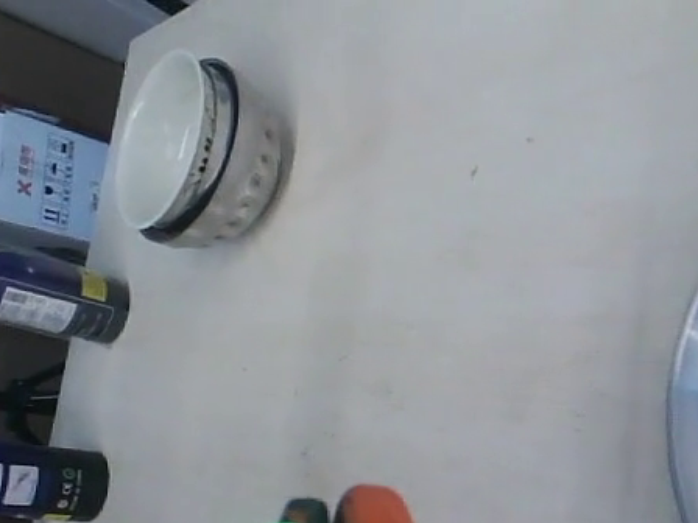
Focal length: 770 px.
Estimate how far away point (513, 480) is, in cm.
36.8
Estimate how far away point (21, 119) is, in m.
1.522
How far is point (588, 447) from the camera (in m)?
0.344
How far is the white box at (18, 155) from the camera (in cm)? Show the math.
Physical span ≈ 23.4 cm
Endpoints: (0, 222), (31, 113)
Span in the image = √((31 − 0)² + (222 − 113)²) = 113 px
Distance from the camera = focal length × physical span ÷ span in the image = 770 × 23.4 ÷ 113 = 159.5 cm
